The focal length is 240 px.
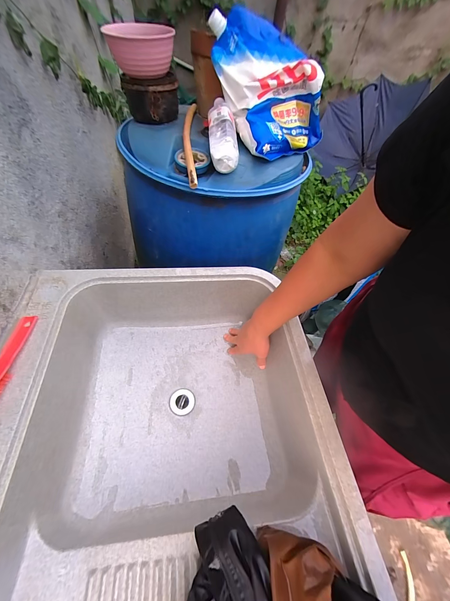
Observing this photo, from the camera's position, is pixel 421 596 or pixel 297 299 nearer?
pixel 297 299

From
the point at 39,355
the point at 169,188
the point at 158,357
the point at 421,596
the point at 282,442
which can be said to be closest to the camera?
the point at 39,355

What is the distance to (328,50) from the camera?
1775 millimetres

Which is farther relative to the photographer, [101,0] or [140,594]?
[101,0]

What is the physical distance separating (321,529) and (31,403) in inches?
19.02

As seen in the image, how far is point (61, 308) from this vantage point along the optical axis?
0.481 meters

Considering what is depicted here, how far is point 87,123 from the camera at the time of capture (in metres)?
0.796

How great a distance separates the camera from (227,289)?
23.62 inches

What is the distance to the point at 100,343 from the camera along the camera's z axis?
1.978 ft

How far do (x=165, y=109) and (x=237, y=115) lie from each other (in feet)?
0.615

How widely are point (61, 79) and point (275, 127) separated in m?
0.598

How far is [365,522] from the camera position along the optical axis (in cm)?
32.7

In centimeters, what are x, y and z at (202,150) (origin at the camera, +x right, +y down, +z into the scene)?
(-5.7, -37.5, 59.2)

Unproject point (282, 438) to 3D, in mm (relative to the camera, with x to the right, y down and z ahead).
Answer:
(122, 292, 498)

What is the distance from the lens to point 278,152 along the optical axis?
1.952 feet

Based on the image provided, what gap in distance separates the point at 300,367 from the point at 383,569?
26.9cm

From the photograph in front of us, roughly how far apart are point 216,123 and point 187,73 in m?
1.911

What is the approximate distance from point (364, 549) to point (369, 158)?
8.435 feet

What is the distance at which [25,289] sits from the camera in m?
0.481

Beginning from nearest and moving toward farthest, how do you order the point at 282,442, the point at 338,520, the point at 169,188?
the point at 338,520
the point at 282,442
the point at 169,188

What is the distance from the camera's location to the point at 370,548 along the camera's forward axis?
312mm

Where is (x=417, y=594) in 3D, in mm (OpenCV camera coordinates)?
(730, 1113, 895)

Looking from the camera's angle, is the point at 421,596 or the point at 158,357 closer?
the point at 158,357
